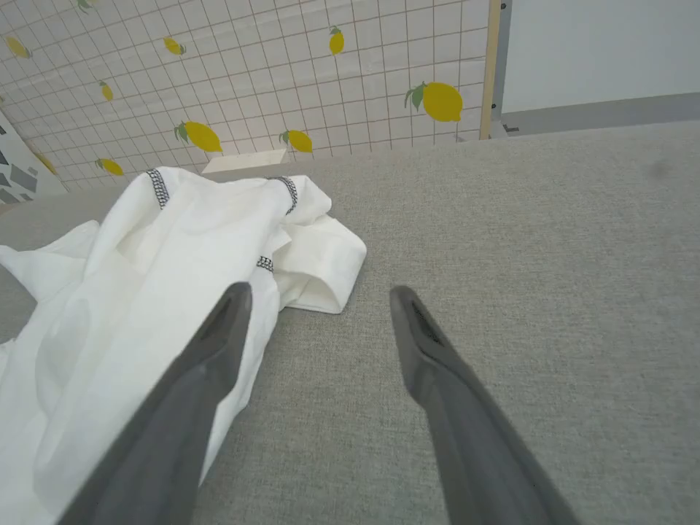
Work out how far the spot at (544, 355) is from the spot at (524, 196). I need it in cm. About 13.1 cm.
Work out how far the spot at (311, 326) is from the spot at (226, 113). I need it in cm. About 81.5 cm.
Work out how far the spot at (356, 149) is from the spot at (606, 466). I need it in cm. About 82.6 cm.
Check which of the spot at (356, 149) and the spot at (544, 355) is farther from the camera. The spot at (356, 149), I'd say.
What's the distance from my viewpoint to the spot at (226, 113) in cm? Estimated at 85.4 cm.
